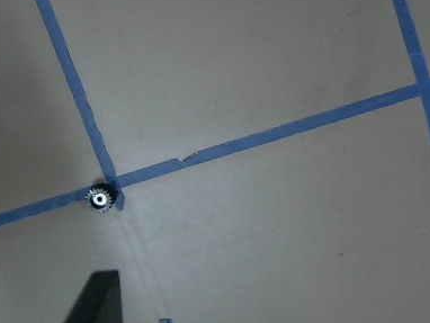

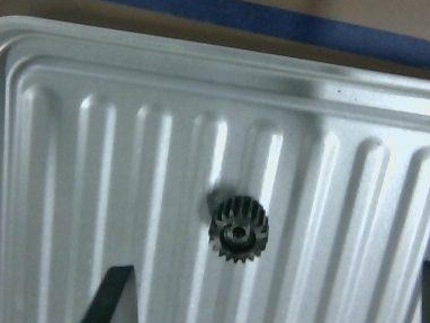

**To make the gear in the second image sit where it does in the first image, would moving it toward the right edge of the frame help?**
no

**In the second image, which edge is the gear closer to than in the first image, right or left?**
right

